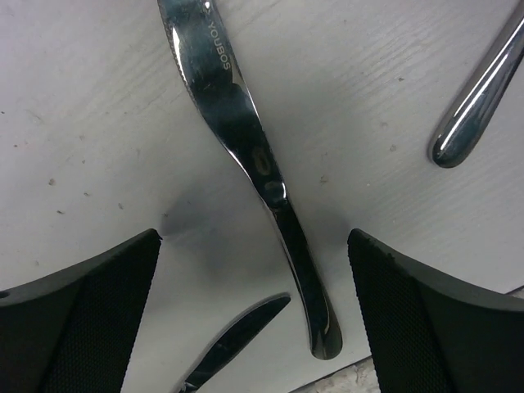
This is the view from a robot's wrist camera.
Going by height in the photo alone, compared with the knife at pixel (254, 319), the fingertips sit higher.
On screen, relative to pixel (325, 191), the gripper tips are lower.
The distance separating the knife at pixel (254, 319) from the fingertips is 5 cm.
